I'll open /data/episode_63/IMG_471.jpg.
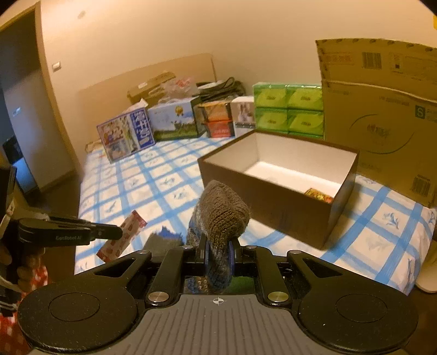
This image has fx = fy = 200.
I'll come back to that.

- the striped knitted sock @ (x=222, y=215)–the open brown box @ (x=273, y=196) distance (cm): 28
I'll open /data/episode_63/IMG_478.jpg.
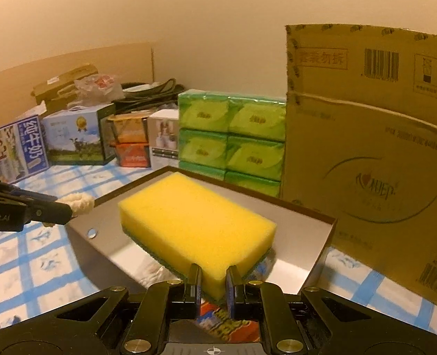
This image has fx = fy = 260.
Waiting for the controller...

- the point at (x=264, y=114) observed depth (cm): 52
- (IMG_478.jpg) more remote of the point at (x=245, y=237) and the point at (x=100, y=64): point at (x=100, y=64)
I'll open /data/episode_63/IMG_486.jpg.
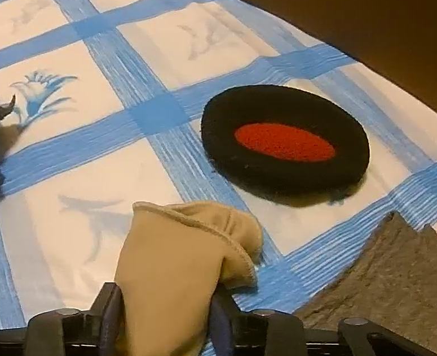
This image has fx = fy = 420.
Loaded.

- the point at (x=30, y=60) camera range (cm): 27
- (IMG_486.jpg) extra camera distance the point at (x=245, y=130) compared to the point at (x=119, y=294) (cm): 9
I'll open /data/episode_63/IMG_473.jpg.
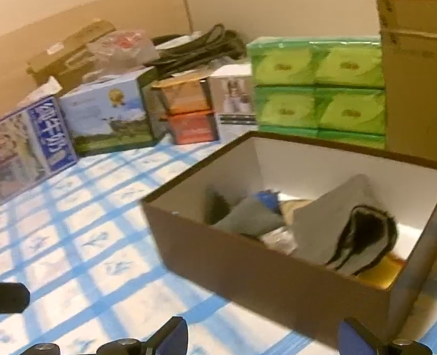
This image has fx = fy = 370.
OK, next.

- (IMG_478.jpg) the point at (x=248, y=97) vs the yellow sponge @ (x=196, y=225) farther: point at (x=248, y=97)
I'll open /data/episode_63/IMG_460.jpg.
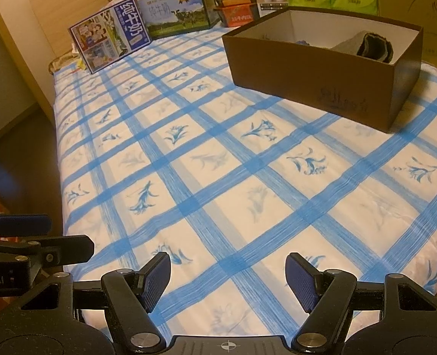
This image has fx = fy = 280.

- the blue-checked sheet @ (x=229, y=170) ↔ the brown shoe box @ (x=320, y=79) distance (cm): 21
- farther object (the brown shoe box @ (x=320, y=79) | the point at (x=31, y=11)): point at (x=31, y=11)
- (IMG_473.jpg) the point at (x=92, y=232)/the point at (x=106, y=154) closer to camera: point at (x=92, y=232)
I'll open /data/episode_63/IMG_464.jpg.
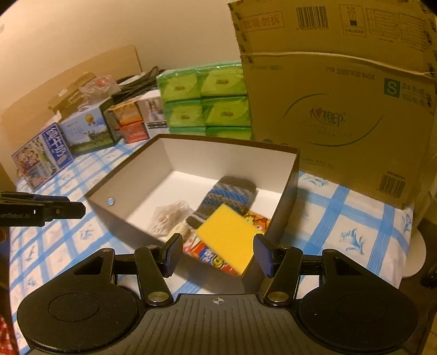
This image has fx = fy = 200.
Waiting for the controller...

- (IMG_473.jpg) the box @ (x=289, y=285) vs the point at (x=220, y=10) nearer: box @ (x=289, y=285)
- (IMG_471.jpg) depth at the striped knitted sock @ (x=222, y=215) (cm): 12
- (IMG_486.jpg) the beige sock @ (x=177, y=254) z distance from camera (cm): 14
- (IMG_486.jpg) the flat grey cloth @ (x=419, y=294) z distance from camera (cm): 16
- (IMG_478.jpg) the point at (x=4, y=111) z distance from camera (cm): 117
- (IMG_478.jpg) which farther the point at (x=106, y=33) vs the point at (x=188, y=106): point at (x=106, y=33)
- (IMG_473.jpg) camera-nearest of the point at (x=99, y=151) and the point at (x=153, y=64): point at (x=99, y=151)
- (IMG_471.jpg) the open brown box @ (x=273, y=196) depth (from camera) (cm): 38
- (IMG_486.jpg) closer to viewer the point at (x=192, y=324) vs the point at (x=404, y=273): point at (x=192, y=324)
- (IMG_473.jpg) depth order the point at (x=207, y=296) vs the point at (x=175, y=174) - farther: point at (x=175, y=174)
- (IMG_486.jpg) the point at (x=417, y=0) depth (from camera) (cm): 21
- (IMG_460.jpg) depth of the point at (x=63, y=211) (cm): 47
